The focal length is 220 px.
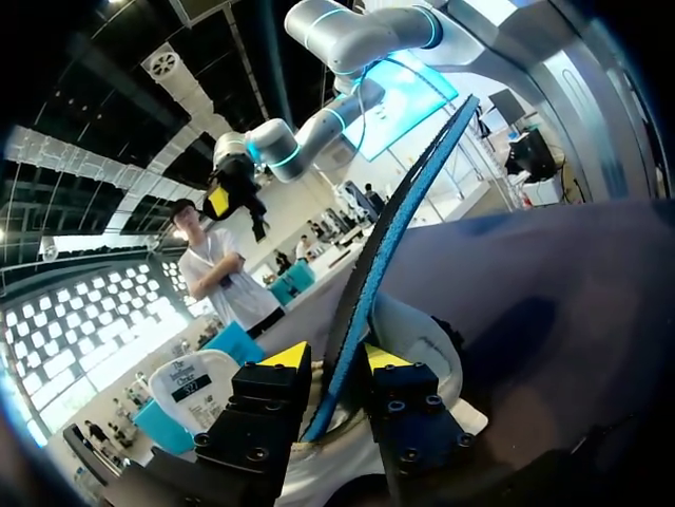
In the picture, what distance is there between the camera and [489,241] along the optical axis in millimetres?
293

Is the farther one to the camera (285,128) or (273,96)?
(273,96)

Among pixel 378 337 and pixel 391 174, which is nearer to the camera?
pixel 378 337

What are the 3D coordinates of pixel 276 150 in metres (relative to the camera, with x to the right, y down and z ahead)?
(-0.143, -0.261, 0.482)

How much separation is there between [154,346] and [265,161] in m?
7.513

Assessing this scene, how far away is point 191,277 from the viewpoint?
3.734ft

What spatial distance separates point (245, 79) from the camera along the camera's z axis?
327.7 cm

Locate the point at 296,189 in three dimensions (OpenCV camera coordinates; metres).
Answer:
(-1.083, -1.901, 5.908)

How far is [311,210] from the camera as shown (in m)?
5.818

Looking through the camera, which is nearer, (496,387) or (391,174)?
(496,387)

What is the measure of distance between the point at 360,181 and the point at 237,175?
4783 mm

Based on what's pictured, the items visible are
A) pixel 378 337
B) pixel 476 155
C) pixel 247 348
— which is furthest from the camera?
pixel 476 155

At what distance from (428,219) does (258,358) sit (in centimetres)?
304.3

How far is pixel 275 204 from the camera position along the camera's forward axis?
236.73 inches

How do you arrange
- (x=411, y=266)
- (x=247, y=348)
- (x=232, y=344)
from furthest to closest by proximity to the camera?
(x=247, y=348)
(x=232, y=344)
(x=411, y=266)

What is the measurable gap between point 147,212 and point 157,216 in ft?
1.603

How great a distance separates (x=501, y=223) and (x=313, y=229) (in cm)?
529.9

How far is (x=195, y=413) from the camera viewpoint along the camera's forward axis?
11.1cm

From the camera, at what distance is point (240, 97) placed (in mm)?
3714

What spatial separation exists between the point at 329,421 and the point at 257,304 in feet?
4.171

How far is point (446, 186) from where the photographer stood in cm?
318.6

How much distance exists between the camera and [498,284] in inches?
8.17

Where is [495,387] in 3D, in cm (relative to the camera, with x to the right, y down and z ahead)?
(12.0, 9.7, 11.6)
